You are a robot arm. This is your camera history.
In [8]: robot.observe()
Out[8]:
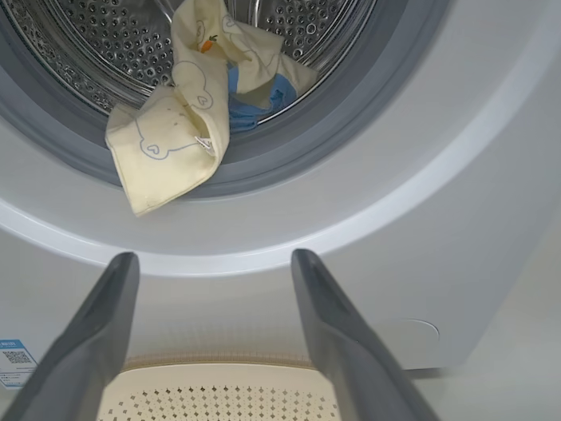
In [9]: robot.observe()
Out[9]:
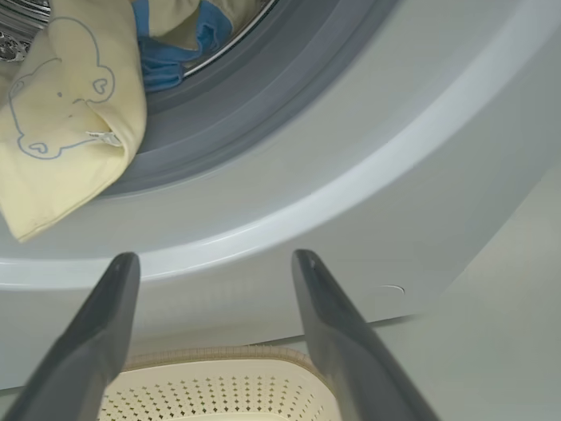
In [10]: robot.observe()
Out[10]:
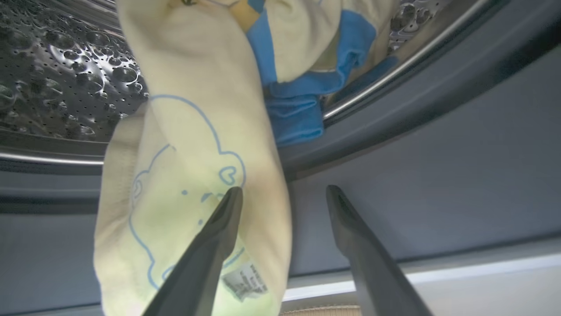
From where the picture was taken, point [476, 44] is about 7.3 centimeters away.
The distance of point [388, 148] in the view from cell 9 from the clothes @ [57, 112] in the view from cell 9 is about 18.6 centimeters.
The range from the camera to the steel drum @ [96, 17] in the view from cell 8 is 51.1 centimeters.
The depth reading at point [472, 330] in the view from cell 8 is 41.9 centimeters.
